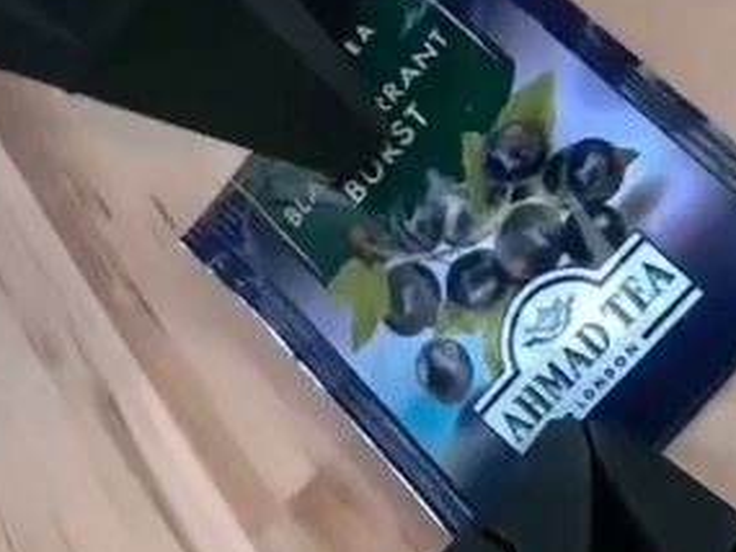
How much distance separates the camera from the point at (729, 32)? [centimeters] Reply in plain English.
The point at (729, 32) is at a depth of 10.7 cm.
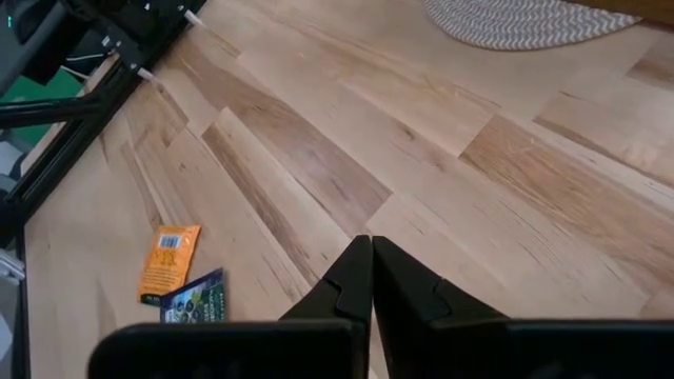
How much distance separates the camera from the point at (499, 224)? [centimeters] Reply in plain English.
The point at (499, 224) is at a depth of 19.5 cm.
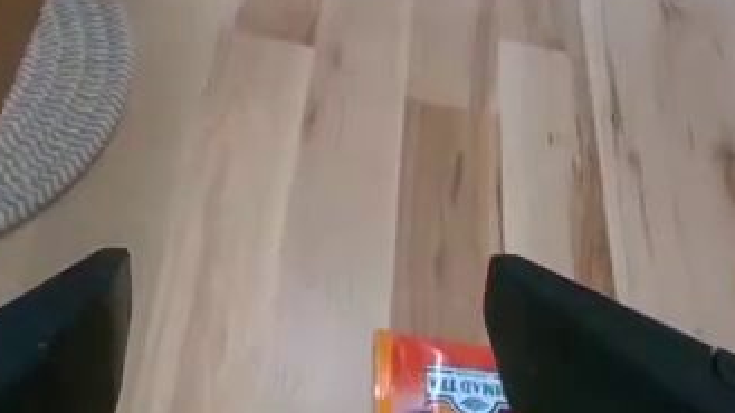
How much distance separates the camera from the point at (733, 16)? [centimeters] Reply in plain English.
The point at (733, 16) is at a depth of 41.1 cm.
